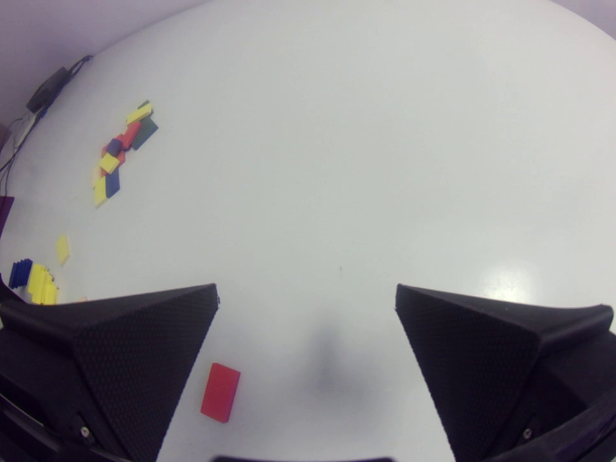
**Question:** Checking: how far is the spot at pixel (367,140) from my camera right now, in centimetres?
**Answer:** ~23.5 cm

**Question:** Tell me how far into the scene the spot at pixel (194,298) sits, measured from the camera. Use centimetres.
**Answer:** ~9.4 cm

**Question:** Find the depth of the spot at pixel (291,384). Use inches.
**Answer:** ~6.9 in

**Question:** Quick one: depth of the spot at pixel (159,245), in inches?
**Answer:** ~9.7 in

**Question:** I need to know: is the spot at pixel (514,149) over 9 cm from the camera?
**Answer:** yes

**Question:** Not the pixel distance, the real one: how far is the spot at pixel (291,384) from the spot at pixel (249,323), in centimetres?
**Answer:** ~5.2 cm

